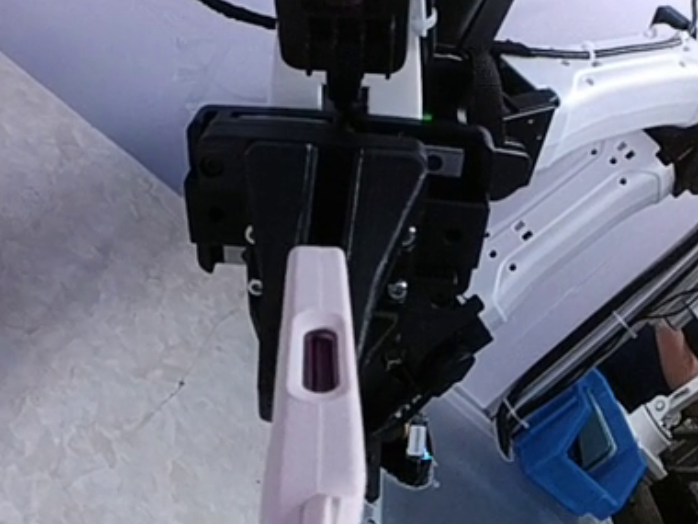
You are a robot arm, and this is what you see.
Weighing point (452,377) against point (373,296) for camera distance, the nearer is point (373,296).
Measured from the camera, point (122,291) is 17.7in away.
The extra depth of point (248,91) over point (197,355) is 7.9in.
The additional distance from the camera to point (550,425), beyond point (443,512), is 8.2in.
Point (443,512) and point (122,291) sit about 13.2in from each other.
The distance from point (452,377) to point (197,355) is 8.0in.
